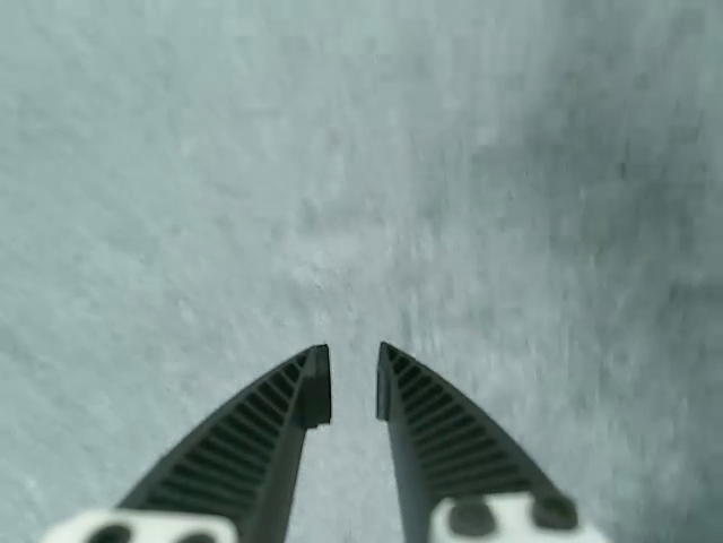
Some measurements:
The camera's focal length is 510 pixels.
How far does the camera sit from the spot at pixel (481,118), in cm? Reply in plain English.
The spot at pixel (481,118) appears at a camera distance of 28.6 centimetres.

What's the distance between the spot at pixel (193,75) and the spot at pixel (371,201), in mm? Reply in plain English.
The vector from the spot at pixel (193,75) to the spot at pixel (371,201) has a length of 145 millimetres.

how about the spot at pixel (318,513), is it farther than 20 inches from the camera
No.

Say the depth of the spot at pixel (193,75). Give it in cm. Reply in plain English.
In camera coordinates, the spot at pixel (193,75) has a depth of 32.9 centimetres.

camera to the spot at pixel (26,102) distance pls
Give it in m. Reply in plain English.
The depth of the spot at pixel (26,102) is 0.360 metres.

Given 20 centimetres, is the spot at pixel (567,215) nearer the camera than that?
No.

